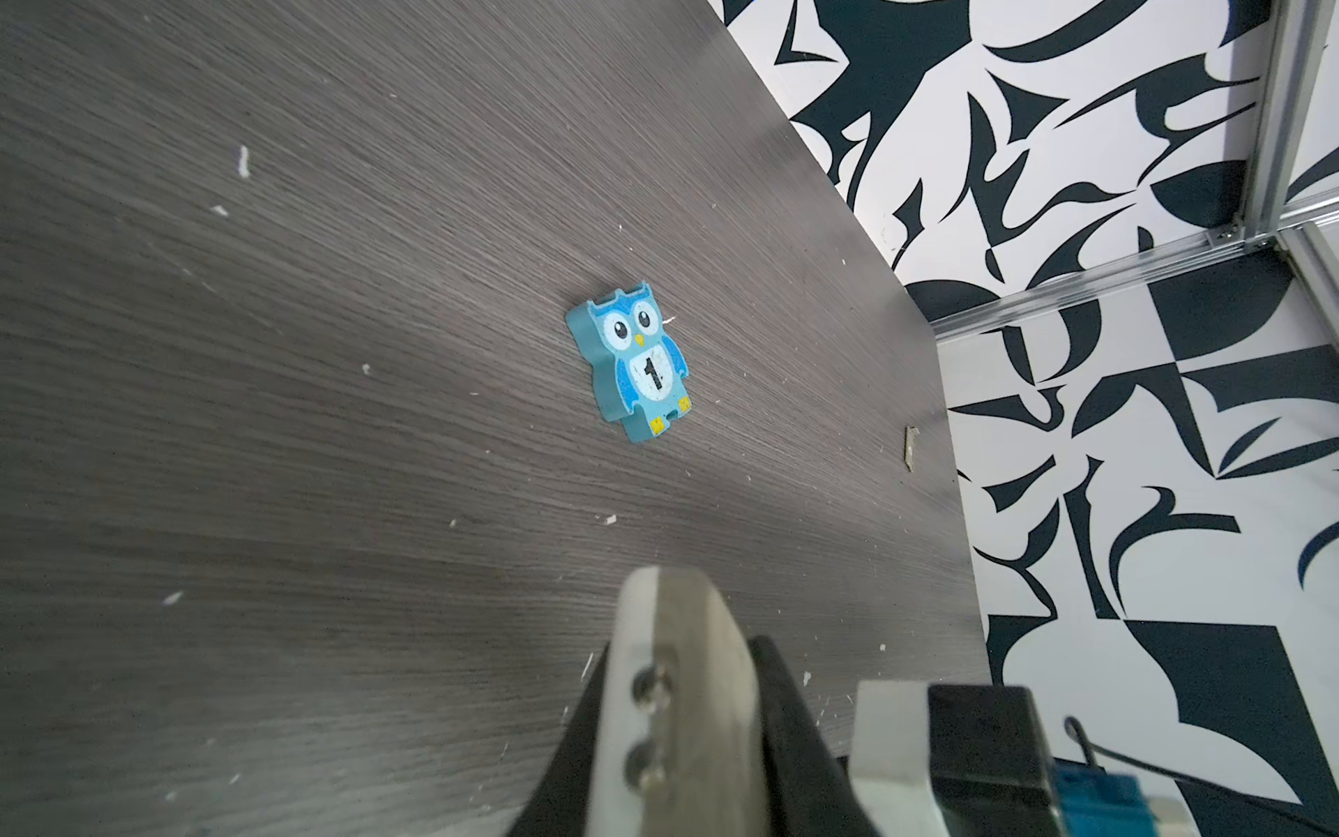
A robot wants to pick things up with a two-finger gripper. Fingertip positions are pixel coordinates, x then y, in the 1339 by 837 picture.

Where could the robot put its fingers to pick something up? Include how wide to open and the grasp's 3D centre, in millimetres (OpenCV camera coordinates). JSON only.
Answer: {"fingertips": [[591, 286], [665, 437]], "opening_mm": 85, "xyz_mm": [-30, -17, 249]}

